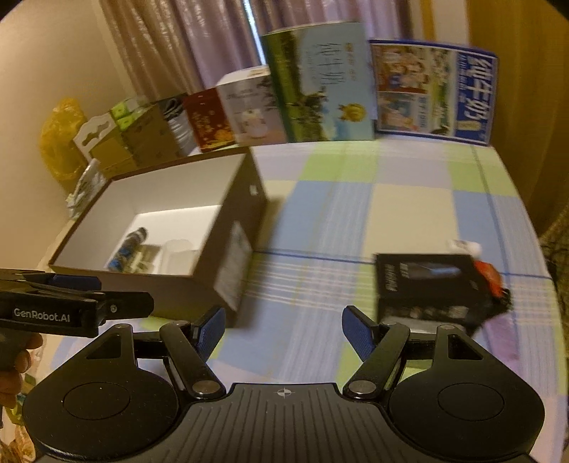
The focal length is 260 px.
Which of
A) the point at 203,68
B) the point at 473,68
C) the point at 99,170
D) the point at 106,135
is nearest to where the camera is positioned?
the point at 473,68

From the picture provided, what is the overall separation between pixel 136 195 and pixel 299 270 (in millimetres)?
395

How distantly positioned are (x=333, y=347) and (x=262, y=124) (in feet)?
1.657

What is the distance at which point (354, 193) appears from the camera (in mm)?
441

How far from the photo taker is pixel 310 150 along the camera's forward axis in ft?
1.842

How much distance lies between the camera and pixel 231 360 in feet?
0.975

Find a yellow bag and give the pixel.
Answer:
[60,142]

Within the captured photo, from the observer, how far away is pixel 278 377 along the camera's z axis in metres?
0.272

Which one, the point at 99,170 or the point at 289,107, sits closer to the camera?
the point at 289,107

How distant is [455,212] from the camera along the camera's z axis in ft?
1.182

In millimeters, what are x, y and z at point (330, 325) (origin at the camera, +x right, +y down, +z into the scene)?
(56, 91, 302)

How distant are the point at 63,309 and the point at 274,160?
0.522 meters

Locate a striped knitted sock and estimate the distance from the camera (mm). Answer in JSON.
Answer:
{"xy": [129, 245], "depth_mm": 398}

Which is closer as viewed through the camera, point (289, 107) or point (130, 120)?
point (289, 107)

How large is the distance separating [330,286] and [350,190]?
7.69 inches

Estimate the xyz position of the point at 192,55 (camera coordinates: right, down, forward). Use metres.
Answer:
(-0.538, -1.142, 1.222)

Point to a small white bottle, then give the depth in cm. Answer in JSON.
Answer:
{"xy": [466, 245], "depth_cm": 29.0}

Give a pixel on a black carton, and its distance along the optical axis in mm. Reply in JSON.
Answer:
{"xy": [430, 288], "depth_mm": 239}

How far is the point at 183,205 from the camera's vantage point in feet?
1.678

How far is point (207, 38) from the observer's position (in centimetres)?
113.9

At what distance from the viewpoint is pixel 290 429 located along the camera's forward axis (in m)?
0.044

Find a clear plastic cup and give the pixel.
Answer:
(177,254)
